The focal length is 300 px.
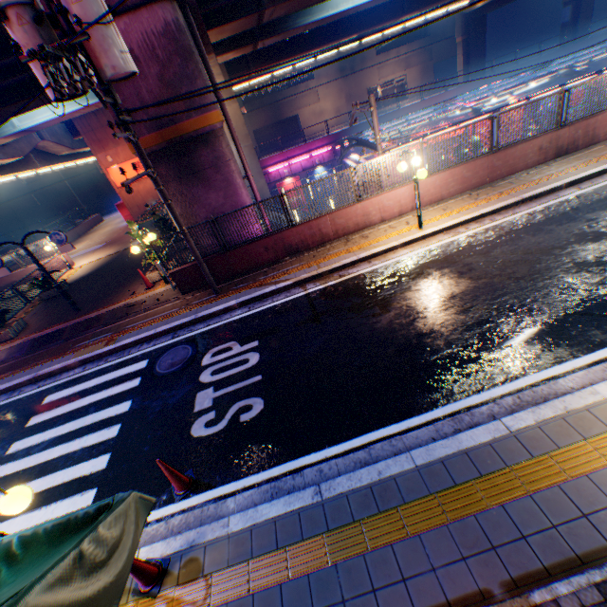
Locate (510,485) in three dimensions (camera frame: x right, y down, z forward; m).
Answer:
(2.51, 2.20, 3.68)

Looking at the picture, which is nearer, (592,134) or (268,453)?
(268,453)

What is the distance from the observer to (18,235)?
5206 cm

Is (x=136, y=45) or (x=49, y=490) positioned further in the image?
(x=136, y=45)

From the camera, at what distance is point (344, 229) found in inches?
439

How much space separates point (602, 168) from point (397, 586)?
1287 centimetres

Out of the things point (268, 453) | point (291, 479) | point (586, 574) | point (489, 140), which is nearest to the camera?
point (586, 574)

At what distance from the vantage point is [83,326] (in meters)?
11.5

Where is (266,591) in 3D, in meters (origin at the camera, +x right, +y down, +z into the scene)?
(-0.43, 3.38, 3.56)

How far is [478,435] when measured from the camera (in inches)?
167

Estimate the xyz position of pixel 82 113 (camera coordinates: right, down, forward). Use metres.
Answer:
(-13.08, -11.28, 18.00)

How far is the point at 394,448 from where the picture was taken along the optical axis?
4.67 m

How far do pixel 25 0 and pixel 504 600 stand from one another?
1188cm

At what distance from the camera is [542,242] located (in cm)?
778

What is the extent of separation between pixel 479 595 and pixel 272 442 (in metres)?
3.34

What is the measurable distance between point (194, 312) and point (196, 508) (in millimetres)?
6261

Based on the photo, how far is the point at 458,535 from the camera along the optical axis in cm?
346

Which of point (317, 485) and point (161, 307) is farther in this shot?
point (161, 307)

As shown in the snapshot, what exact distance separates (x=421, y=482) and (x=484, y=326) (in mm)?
3506

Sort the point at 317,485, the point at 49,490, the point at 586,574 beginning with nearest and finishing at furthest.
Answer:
the point at 586,574, the point at 317,485, the point at 49,490

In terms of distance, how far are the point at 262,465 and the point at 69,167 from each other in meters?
58.8

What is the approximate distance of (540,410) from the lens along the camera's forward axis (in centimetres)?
429

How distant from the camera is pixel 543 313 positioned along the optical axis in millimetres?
5922
